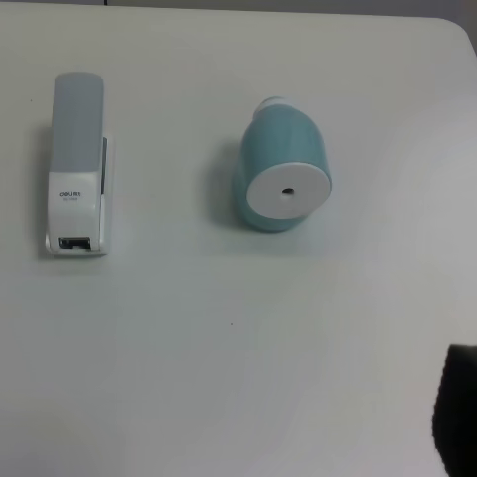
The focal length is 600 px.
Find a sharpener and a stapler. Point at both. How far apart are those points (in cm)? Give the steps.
Sharpener: pixel (284, 166), depth ≈ 40.0 cm
Stapler: pixel (77, 164), depth ≈ 43.1 cm
Difference across the image ≈ 14.4 cm
Depth difference = 43.1 - 40.0 = 3.1 cm
Total distance = √(difference across the image² + depth difference²) = √(14.4² + 3.1²) = 14.7 cm
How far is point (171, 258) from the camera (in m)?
0.46
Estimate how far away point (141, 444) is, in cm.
37.4
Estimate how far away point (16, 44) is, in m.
0.61
